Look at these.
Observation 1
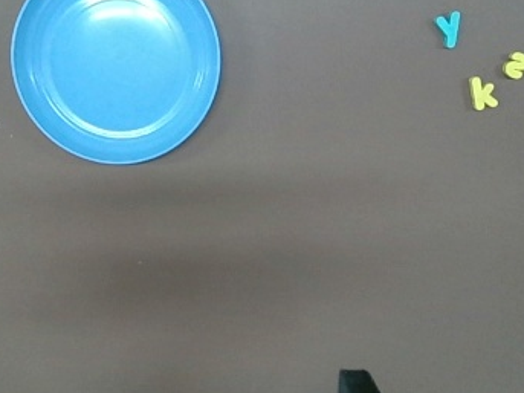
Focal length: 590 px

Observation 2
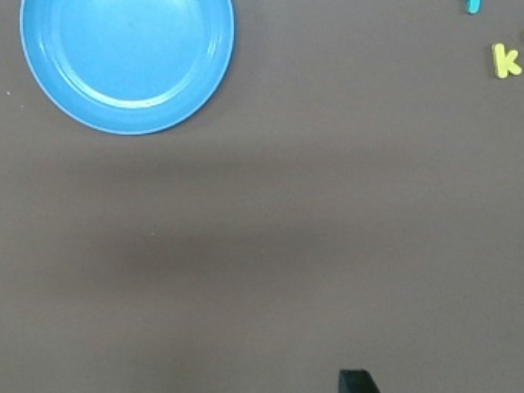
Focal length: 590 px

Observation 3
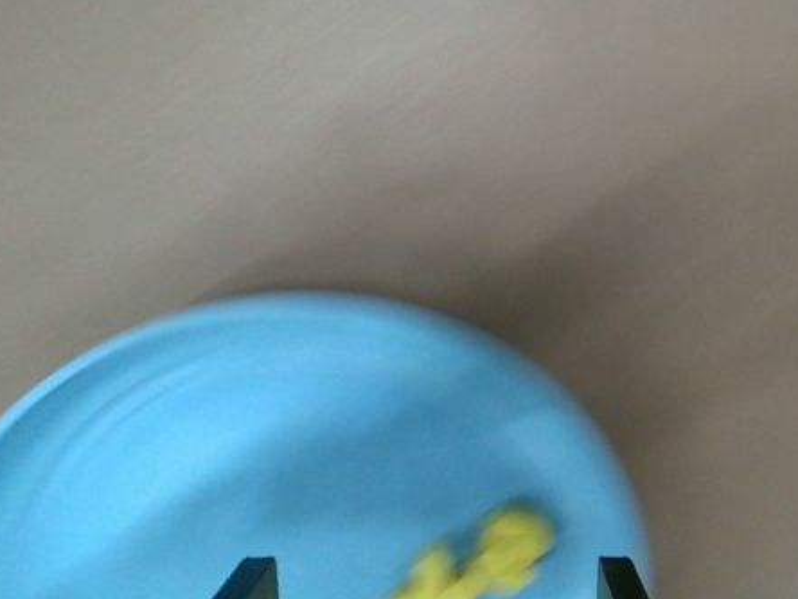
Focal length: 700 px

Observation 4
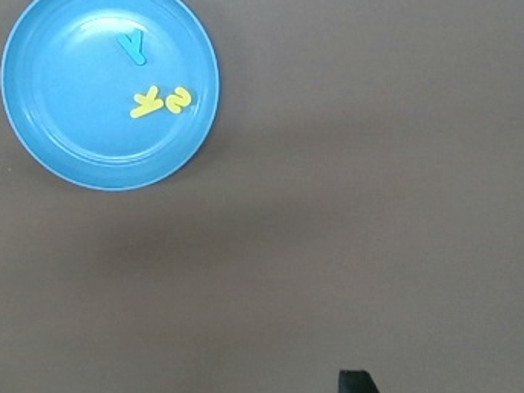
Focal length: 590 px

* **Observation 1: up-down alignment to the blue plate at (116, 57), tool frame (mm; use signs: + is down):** -125
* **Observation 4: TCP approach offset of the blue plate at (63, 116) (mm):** 402
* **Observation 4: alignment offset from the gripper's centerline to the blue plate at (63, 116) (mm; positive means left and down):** [123, -67]
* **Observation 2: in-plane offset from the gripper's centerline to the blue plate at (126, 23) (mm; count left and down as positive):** [64, -155]
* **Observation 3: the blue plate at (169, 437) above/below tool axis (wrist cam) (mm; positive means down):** -27
